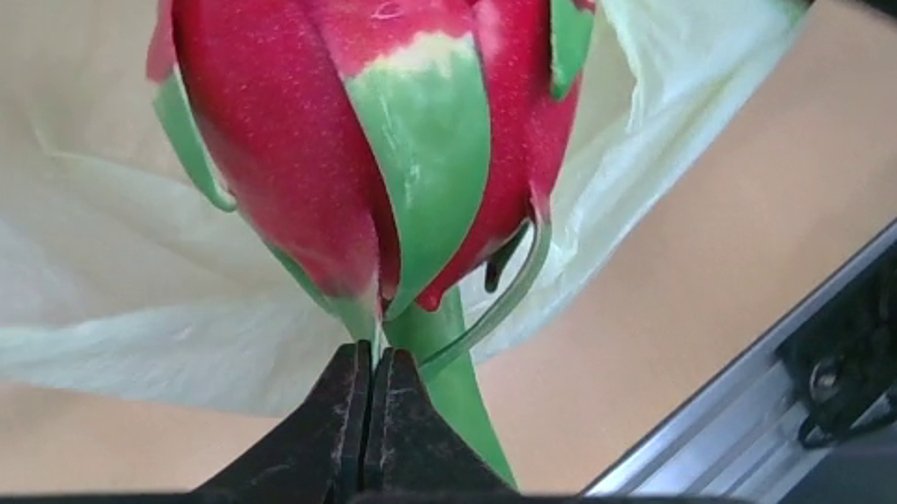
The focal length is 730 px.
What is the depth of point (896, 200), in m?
0.482
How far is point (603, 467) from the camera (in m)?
0.403
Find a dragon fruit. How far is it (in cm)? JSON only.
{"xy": [373, 34], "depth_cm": 12.1}
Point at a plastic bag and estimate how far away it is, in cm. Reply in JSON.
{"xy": [10, 226], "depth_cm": 30.5}
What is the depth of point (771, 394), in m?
0.446
